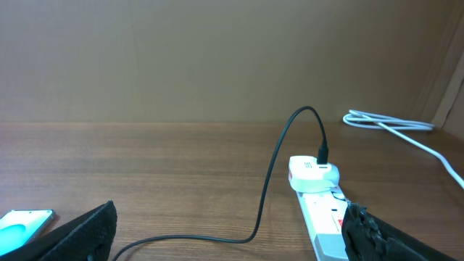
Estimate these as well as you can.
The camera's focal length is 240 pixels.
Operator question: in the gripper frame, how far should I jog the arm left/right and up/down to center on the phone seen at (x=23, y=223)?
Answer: 27.5 cm left, 17.1 cm down
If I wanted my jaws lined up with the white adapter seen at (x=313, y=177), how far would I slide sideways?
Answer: 11.6 cm right
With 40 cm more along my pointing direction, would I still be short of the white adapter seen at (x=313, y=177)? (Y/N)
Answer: N
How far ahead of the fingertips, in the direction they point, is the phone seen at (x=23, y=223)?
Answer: 15.6 cm
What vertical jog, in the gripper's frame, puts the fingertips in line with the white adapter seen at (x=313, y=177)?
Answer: 12.6 cm down
